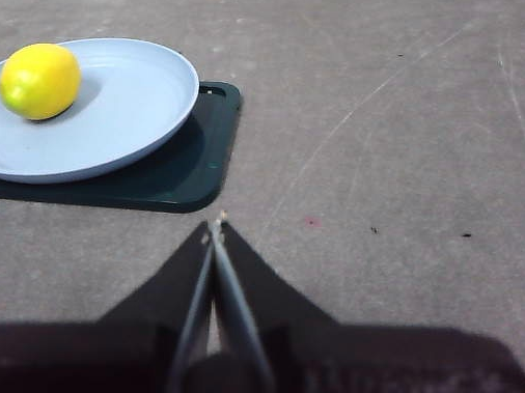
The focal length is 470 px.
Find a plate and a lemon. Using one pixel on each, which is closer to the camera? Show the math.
Plate: at (139, 86), depth ≈ 41.8 cm
Lemon: at (40, 77), depth ≈ 35.7 cm
Comparison: 35.7 < 41.8
Closer: lemon
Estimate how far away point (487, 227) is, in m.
0.282
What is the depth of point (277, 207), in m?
0.305
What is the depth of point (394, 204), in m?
0.301
